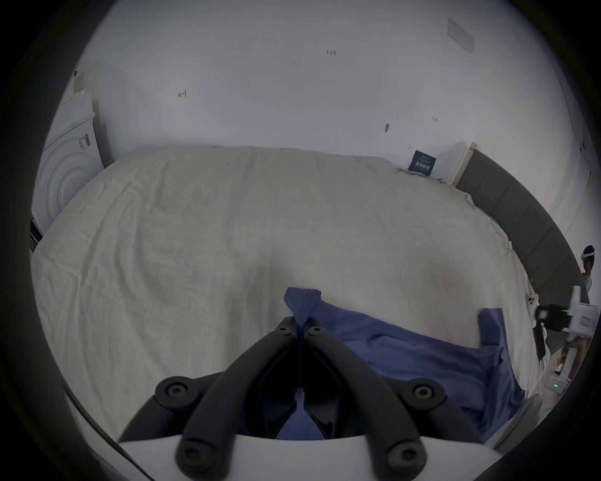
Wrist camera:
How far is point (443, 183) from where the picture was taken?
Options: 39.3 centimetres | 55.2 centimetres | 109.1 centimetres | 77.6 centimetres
77.6 centimetres
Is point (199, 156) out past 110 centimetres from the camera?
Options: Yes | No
No
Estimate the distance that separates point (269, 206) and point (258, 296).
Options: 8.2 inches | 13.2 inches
8.2 inches
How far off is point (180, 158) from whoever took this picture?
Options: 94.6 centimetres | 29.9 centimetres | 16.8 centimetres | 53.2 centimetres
53.2 centimetres
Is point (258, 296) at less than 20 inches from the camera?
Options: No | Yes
Yes
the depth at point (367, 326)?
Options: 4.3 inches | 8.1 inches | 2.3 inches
8.1 inches
